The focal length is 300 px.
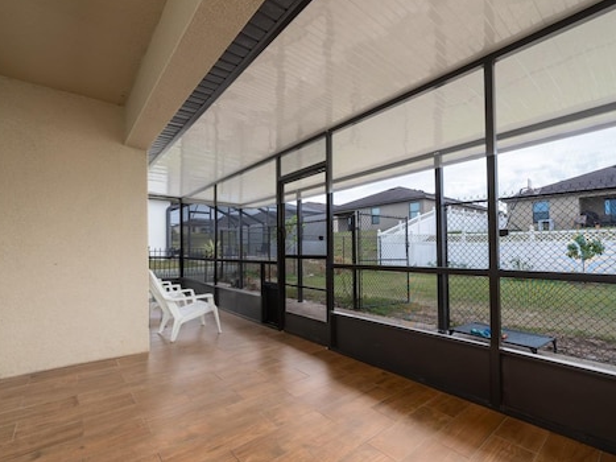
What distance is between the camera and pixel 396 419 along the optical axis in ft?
6.77

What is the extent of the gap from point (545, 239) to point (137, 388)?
349 centimetres

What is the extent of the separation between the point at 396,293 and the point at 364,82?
2350 millimetres

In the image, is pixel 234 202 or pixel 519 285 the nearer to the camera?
pixel 519 285

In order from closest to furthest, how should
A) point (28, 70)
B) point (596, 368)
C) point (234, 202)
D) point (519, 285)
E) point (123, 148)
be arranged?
point (596, 368)
point (519, 285)
point (28, 70)
point (123, 148)
point (234, 202)

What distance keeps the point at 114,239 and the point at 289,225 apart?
7.21 feet

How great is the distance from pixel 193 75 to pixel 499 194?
93.9 inches

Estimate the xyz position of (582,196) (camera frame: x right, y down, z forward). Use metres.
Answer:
(2.08, -0.26, 2.35)

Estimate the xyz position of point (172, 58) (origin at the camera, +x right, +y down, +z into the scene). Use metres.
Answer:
(-0.85, -1.07, 1.89)

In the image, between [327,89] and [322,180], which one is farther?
[322,180]

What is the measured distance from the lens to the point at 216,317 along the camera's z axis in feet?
13.9

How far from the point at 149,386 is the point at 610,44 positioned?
440cm

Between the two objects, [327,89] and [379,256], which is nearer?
[327,89]

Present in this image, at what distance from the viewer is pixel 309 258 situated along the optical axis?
13.3 ft

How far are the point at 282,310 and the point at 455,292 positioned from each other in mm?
2327

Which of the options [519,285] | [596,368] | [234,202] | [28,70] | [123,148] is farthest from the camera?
[234,202]

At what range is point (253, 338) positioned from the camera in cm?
395

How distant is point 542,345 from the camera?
2.50 meters

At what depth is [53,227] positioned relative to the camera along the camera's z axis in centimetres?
295

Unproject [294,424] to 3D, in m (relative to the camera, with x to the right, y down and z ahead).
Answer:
(-0.09, 1.31, 1.98)

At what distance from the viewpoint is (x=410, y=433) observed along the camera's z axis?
1.90 m

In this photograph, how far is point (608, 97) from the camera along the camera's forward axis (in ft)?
9.22

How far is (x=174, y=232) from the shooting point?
7.53 metres
